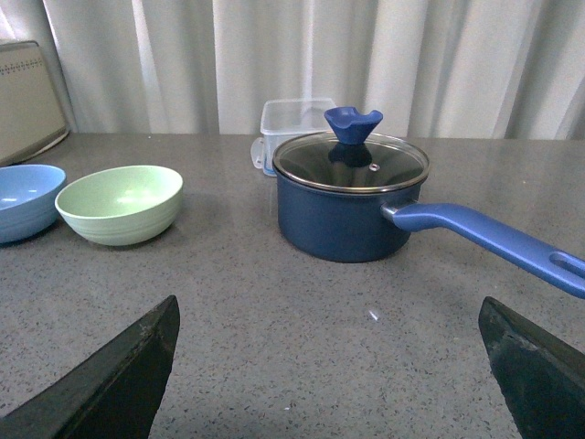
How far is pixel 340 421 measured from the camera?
0.239 meters

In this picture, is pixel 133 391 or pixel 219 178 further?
pixel 219 178

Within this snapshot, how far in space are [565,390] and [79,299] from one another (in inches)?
14.56

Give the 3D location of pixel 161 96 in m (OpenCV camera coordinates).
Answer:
(-0.266, -0.258, 0.731)

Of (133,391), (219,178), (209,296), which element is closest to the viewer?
(133,391)

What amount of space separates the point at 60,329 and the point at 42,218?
17.4 cm

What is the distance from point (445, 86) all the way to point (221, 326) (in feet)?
2.153

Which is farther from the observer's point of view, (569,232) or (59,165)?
(59,165)

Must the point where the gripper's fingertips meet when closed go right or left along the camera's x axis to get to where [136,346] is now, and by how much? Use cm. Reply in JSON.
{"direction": "left", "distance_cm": 4.1}

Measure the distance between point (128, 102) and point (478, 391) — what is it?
79.1 cm

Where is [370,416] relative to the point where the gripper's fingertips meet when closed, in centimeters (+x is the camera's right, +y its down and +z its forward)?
(4.4, 10.7, 14.2)

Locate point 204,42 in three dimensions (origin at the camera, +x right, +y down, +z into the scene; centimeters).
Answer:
(-17.1, -35.1, 69.8)

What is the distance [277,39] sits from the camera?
69.0cm

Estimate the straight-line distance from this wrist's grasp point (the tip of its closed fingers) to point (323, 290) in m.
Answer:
0.254

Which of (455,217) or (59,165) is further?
(59,165)

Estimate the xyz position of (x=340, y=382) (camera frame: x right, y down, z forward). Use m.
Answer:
(0.035, 0.115, 0.264)

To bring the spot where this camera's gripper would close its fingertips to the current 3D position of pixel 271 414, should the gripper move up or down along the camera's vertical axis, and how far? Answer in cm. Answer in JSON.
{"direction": "down", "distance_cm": 10.6}

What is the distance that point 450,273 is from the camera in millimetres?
373

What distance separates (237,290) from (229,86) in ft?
1.642

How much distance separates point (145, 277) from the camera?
366 mm

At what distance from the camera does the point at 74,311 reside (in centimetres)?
32.5

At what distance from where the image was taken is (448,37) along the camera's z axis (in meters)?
0.669

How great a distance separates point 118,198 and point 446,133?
2.078ft

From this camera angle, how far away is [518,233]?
0.854 ft

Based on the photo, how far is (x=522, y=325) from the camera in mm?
86

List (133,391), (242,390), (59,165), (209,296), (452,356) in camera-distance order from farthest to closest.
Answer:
(59,165)
(209,296)
(452,356)
(242,390)
(133,391)

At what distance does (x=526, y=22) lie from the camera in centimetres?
63.8
